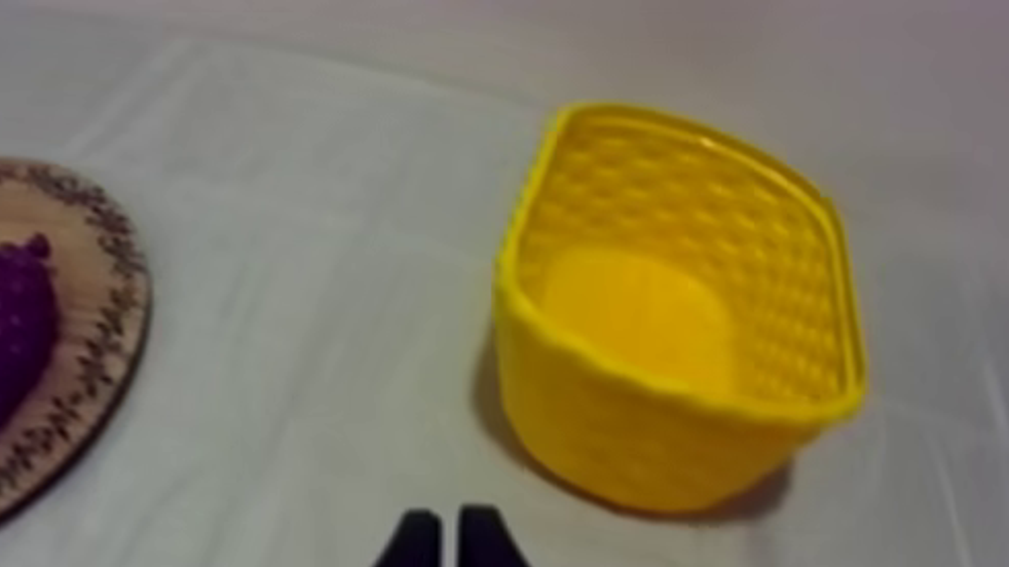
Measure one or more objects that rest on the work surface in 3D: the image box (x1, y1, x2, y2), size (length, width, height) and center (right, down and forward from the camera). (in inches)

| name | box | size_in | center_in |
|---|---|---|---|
| yellow plastic basket | [495, 105, 867, 514] | [8.8, 7.1, 4.3] | [3.5, 0.4, 16.9] |

